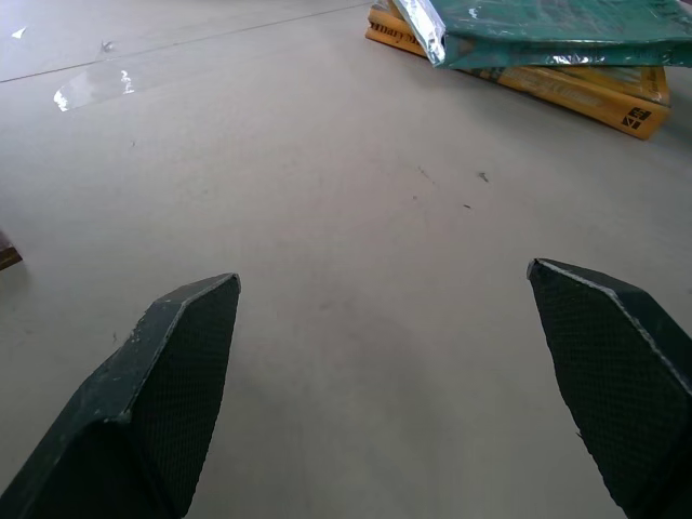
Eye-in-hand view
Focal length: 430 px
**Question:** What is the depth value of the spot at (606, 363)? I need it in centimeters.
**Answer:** Close to 7.2 cm.

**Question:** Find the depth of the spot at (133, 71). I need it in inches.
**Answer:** About 9.9 in from the camera.

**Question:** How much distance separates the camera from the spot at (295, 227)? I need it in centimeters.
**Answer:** Somewhere near 19.4 cm.

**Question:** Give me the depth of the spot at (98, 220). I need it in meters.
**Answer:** Roughly 0.178 m.

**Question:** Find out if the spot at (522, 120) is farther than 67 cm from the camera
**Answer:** Nope

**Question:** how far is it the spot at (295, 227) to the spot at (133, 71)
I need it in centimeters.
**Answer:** About 15.4 cm.

